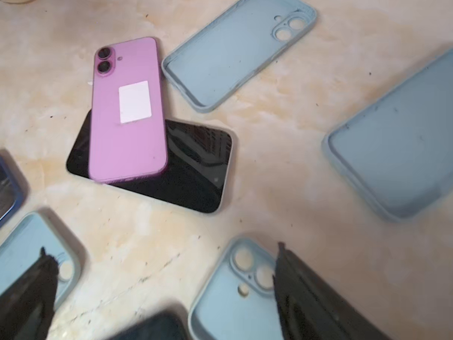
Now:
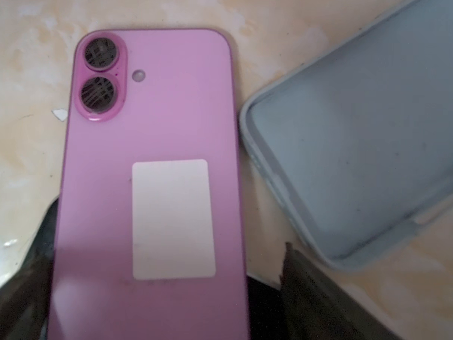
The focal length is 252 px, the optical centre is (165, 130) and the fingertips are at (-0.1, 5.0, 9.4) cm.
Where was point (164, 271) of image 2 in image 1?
[132, 118]
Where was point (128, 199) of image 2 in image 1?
[117, 99]
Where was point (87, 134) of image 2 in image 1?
[100, 81]
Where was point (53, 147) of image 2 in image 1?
[87, 96]
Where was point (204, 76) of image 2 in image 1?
[145, 53]
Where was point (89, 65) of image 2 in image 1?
[100, 58]
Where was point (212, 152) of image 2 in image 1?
[149, 77]
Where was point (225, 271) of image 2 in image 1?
[155, 113]
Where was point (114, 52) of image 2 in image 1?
[109, 51]
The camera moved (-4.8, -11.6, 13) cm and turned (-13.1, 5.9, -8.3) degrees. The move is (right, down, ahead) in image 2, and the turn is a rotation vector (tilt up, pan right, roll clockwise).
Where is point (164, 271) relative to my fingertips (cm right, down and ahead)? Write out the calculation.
Match in image 1: (132, 118)
Lens distortion: small
Corrected for the turn = (132, 118) rotated by (13.1, -5.9, 8.3) degrees = (110, 51)
Shift in y = 51 − 271 = -220 px
Pixels from centre = 51 − 130 = -79 px
Depth = (focal length × move down − pixels from centre × move ahead) / shift = (252 × (-11.6) − (-79) × 13) / (-220) = (-2923.2 − (-1027)) / (-220) = -1896.2 / (-220) = 8.6 cm
Right of the camera ≈ 0.0 cm
Down from the camera ≈ 4.5 cm
From the fingertips = (right, down, depth) − fingertips = (0.0, 4.5, 8.6) − (-0.1, 5.0, 9.4) = (0.1, -0.5, -0.8) cm
Between the fingers? yes
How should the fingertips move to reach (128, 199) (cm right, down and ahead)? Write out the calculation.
Match in image 1: (117, 99)
Lens distortion: small
Corrected for the turn = (117, 99) rotated by (13.1, -5.9, 8.3) degrees = (96, 27)
Shift in y = 27 − 199 = -172 px
Pixels from centre = 27 − 130 = -103 px
Depth = (focal length × move down − pixels from centre × move ahead) / shift = (252 × (-11.6) − (-103) × 13) / (-172) = (-2923.2 − (-1339)) / (-172) = -1584.2 / (-172) = 9.2 cm
Right of the camera = (x − centre x) × depth / focal length = (128 − 165) × 9.2 / 252 = -1.4 cm
Down from the camera = (y − centre y) × depth / focal length = (199 − 130) × 9.2 / 252 = 2.5 cm
From the fingertips = (right, down, depth) − fingertips = (-1.4, 2.5, 9.2) − (-0.1, 5.0, 9.4) = (-1.3, -2.5, -0.2) cm
Between the fingers? no
